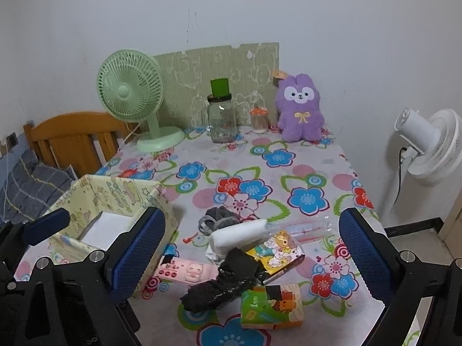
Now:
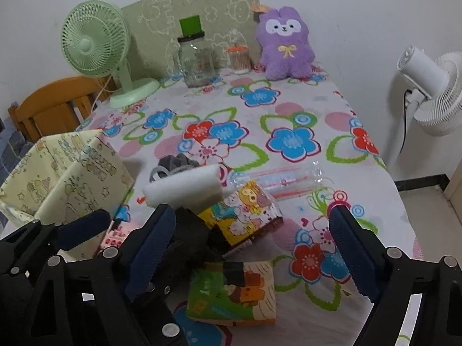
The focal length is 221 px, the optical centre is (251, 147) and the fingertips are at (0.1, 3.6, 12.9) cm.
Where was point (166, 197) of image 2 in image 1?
[231, 241]
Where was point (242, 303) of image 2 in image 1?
[281, 311]
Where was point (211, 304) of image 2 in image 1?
[259, 312]
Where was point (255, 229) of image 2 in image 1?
[287, 263]
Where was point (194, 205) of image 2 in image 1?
[244, 246]
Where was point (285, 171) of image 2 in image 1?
[305, 223]
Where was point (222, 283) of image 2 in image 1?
[266, 298]
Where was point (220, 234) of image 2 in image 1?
[262, 266]
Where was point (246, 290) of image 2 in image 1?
[283, 302]
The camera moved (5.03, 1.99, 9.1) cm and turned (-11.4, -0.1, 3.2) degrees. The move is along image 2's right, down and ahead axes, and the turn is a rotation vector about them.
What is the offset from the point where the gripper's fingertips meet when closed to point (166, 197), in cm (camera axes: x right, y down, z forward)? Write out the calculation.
In image 1: (231, 241)
Lens distortion: small
With the camera's turn undone = (231, 241) rotated by (11.4, 0.1, -3.2) degrees = (236, 193)
Disparity in x = 236 - 166 = 70 px
Pixels from centre = 236 - 251 = -15 px
Depth = (focal length * move right - pixels from centre * move ahead) / disparity = (221 * 5.03 - (-15) * 9.1) / 70 = (1111.63 - (-136.5)) / 70 = 1248.13 / 70 = 17.8 cm
Right of the camera: about -7.5 cm
Down from the camera: about 4.3 cm
From the fingertips = (right, down, depth) - fingertips = (-7.5, 4.3, 17.8) - (0.1, 3.6, 12.9) = (-7.6, 0.7, 4.9) cm
If I closed now, would that point be between the fingertips? no
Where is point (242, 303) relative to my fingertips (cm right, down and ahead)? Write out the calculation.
In image 1: (281, 311)
Lens distortion: too large to triangulate
Depth by eye: about 13.8 cm
Right of the camera: about -0.7 cm
Down from the camera: about 11.9 cm
From the fingertips = (right, down, depth) - fingertips = (-0.7, 11.9, 13.8) - (0.1, 3.6, 12.9) = (-0.8, 8.3, 0.9) cm
If I closed now, would that point be between the fingertips? no
